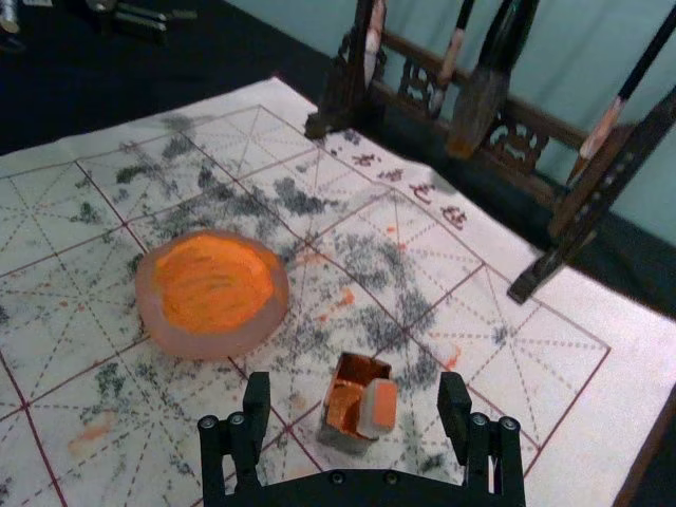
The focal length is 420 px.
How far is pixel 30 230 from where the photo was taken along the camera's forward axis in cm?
29.9

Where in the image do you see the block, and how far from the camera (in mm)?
[381, 407], 178 mm

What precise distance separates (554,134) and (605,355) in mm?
152

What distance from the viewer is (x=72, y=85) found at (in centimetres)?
44.5

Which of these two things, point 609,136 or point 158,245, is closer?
point 609,136

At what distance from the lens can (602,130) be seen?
0.25 meters

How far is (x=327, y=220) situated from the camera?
0.34 m

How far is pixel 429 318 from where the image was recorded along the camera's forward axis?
0.28m

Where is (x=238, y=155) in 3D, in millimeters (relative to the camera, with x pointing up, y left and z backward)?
(93, 92, -393)

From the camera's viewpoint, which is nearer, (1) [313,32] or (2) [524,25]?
(2) [524,25]

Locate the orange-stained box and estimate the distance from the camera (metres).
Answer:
(346,394), 0.203 metres

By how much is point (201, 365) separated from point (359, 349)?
0.313 ft

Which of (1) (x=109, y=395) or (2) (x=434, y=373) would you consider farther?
(2) (x=434, y=373)

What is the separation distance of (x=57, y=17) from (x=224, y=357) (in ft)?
1.88

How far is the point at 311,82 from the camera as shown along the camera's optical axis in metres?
0.51

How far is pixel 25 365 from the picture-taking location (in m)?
0.23

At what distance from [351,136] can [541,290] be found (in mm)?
238

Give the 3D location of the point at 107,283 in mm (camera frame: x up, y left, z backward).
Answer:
(-20, 153, -277)

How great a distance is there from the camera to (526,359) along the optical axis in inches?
10.50
